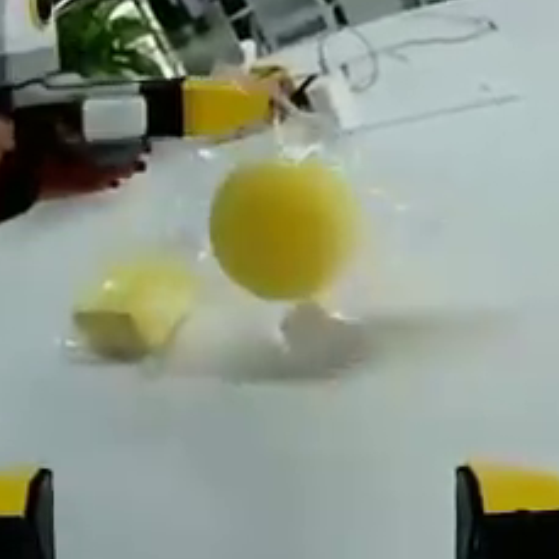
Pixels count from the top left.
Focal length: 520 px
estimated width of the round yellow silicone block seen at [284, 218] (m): 0.080
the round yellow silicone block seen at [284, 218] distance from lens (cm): 26.9
